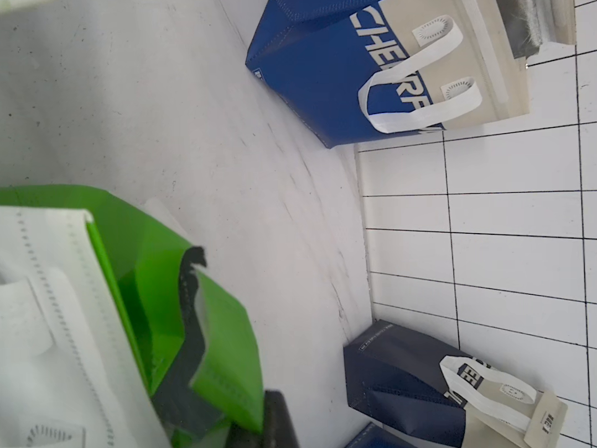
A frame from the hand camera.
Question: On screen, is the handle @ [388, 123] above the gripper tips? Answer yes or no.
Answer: yes

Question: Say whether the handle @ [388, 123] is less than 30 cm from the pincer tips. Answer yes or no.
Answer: no

